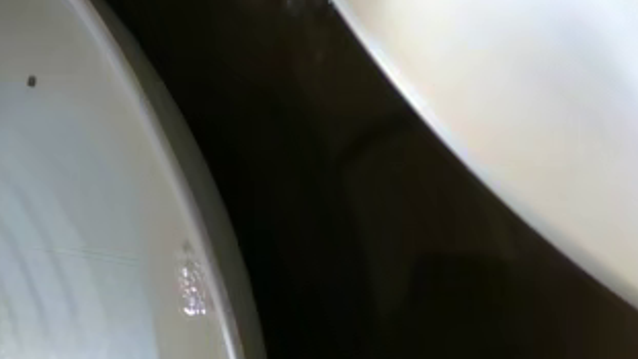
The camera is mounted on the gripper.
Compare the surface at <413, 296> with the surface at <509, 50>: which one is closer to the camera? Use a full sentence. In the depth comparison of the surface at <413, 296> and the surface at <509, 50>, the closer one is the surface at <509, 50>.
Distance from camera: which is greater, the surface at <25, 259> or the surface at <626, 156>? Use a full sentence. Checking the surface at <25, 259> against the surface at <626, 156>, the farther from the camera turns out to be the surface at <25, 259>.
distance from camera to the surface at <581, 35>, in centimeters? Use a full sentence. From the look of it, the surface at <581, 35> is 7.0cm from the camera.
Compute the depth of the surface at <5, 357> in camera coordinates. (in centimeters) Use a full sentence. The camera depth at the surface at <5, 357> is 11.3cm.
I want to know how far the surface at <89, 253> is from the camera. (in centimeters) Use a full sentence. The camera is separated from the surface at <89, 253> by 10.3cm.
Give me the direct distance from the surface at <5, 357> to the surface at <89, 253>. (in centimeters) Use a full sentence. A string stretched from the surface at <5, 357> to the surface at <89, 253> would measure 3.0cm.
